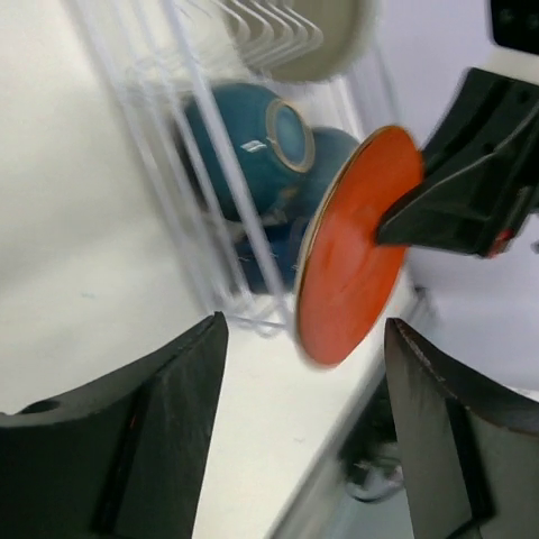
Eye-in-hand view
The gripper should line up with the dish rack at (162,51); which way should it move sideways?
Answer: left
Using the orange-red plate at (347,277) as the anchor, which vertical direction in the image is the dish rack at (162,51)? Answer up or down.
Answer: up
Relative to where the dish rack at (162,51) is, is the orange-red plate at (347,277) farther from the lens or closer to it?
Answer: closer
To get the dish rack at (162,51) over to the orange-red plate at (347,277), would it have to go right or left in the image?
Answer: right
